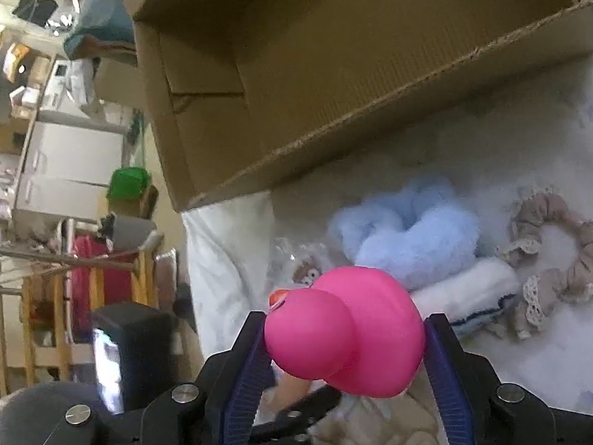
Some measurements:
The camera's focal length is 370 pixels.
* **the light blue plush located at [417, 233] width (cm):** 6.0
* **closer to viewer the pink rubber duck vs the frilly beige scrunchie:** pink rubber duck
